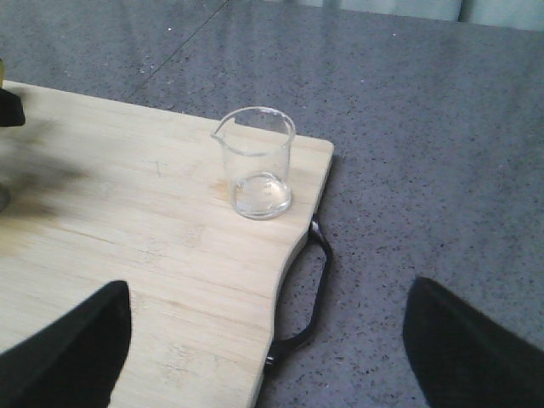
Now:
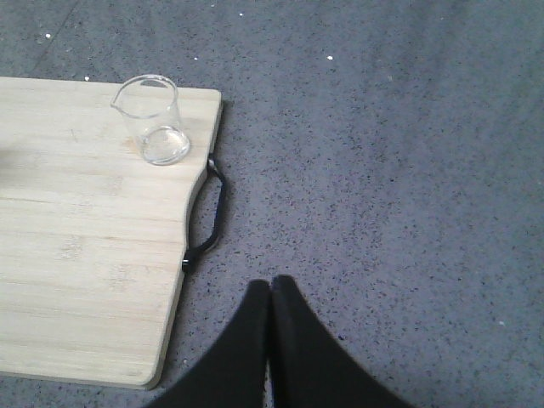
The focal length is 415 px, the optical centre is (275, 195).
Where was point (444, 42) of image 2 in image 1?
out of view
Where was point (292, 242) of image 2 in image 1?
hidden
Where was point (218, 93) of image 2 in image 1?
[331, 144]
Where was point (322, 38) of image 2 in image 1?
[456, 102]
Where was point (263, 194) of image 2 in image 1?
[380, 279]
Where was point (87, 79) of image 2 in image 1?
[183, 113]
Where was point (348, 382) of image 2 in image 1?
on the gripper
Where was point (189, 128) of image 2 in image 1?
[293, 180]
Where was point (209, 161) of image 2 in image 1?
[312, 223]
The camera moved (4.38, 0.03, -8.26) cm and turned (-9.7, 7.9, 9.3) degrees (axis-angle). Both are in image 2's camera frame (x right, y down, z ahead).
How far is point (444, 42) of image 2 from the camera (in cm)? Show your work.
In image 1: out of view, so can't triangulate
Estimated depth: about 49.4 cm
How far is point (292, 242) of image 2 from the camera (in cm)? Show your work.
In image 1: hidden, so can't triangulate
Estimated depth: about 33.3 cm
